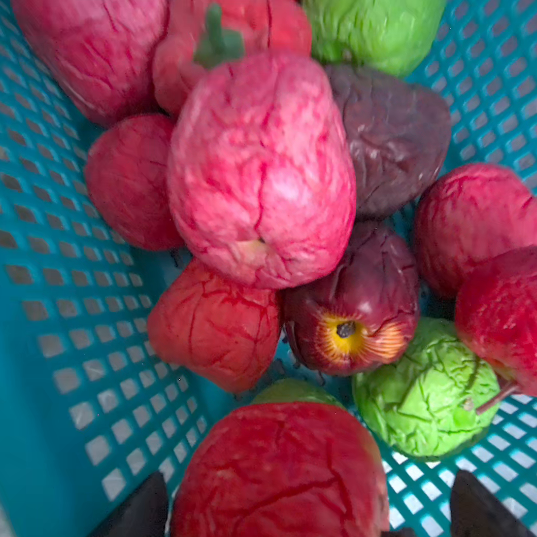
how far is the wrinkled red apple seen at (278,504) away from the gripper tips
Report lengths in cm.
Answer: Distance is 1.4 centimetres.
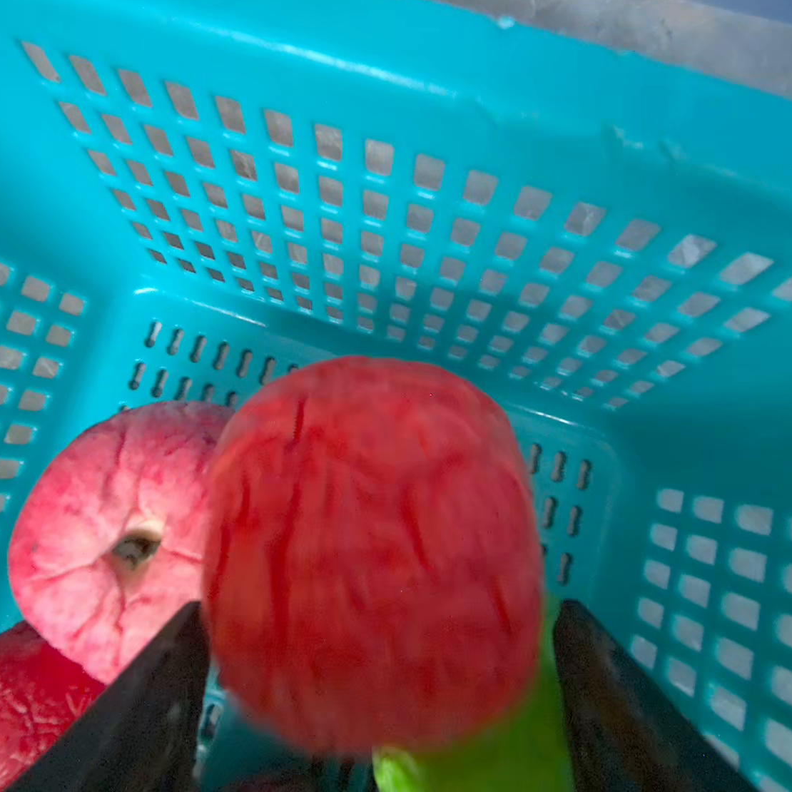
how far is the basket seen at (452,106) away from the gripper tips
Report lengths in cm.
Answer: Distance is 9.2 centimetres.
